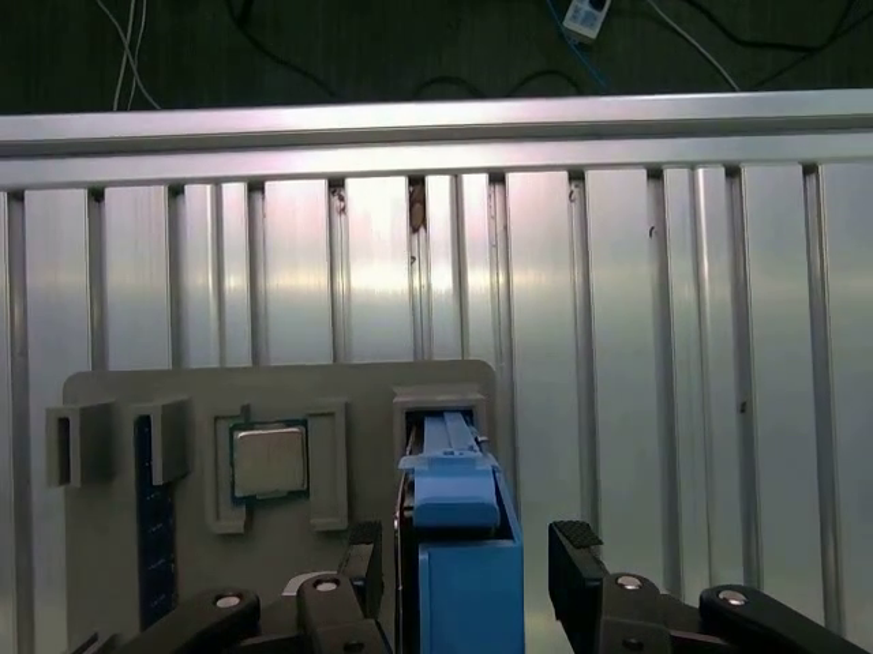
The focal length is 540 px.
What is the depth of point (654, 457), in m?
0.269
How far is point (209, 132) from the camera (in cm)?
26.8
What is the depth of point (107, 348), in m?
0.267
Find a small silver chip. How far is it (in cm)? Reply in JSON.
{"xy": [270, 450], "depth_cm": 24.7}
